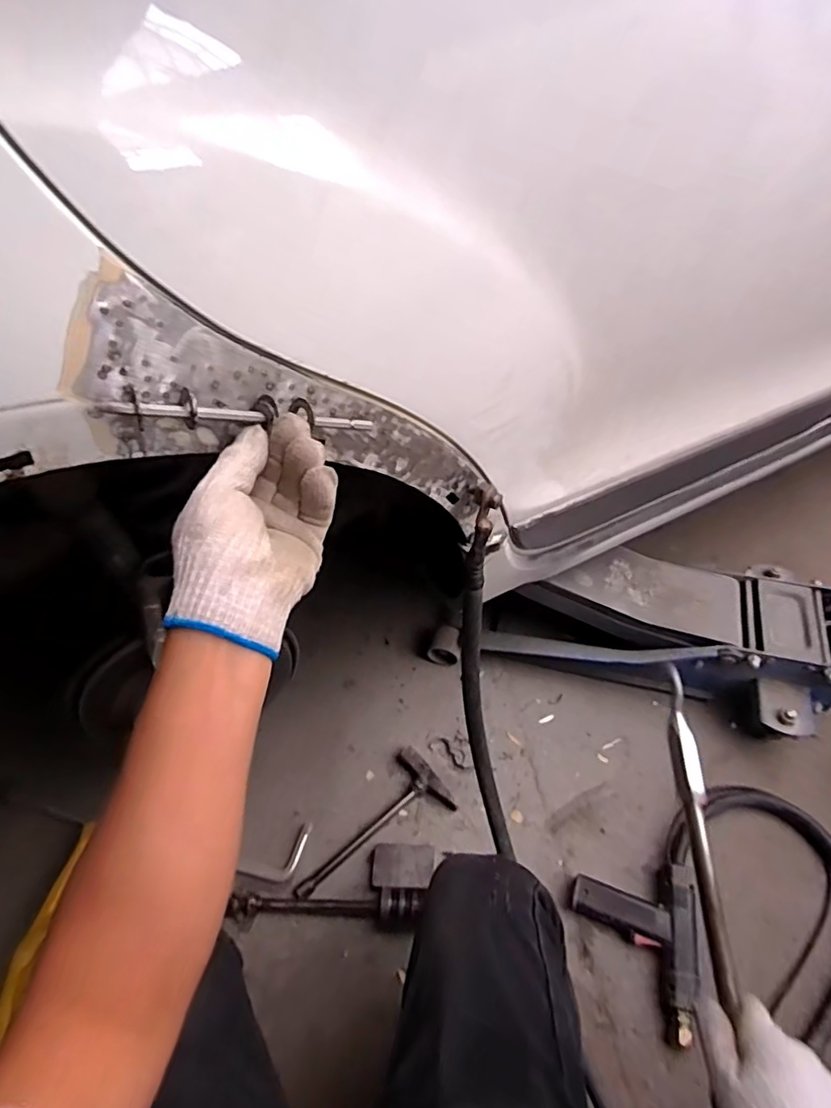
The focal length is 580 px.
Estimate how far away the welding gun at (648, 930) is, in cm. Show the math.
Edges: (673, 863), (673, 1048)
Physical span: about 25.3 cm
Apparent span = 1048 - 863 = 185 px
Distance from the camera = focal length * physical span / apparent span = 580 * 25.3 / 185 = 79.3 cm
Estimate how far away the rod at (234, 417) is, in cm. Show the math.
Edges: (94, 406), (374, 427)
Physical span: about 17.8 cm
Apparent span = sqrt((374 - 94)^2 + (427 - 406)^2) = 281 px
Distance from the camera = focal length * physical span / apparent span = 580 * 17.8 / 281 = 36.7 cm
